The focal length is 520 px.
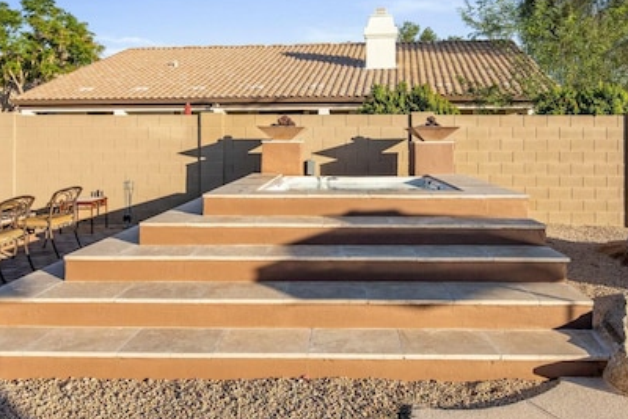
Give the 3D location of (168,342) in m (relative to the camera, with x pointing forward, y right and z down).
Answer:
(3.80, -1.02, 0.94)

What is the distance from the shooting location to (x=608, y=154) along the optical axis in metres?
9.07

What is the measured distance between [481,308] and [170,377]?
2.28 meters

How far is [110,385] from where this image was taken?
355 centimetres

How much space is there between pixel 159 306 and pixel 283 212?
215cm

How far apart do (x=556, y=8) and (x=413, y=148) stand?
9181 mm

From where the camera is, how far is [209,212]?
5916 millimetres

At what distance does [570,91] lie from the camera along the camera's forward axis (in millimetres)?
9899

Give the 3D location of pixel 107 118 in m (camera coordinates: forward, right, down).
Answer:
(9.98, -3.87, -1.73)

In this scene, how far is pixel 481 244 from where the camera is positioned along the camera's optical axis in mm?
5053

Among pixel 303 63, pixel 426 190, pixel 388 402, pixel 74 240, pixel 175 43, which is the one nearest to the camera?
pixel 388 402

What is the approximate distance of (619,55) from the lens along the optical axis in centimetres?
1446

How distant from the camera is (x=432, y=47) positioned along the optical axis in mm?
18372

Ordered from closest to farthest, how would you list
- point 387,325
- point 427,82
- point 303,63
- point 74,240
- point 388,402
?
point 388,402, point 387,325, point 74,240, point 427,82, point 303,63

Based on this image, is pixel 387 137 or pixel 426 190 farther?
pixel 387 137

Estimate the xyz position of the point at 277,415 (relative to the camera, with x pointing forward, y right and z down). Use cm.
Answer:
(310, -21, 119)

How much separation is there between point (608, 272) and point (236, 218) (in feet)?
15.2

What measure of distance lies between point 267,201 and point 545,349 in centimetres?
337

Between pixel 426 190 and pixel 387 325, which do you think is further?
pixel 426 190

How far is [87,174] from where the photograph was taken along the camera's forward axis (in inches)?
401

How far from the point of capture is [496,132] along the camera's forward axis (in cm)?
931

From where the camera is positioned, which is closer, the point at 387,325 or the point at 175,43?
the point at 387,325

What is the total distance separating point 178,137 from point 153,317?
6.41 metres
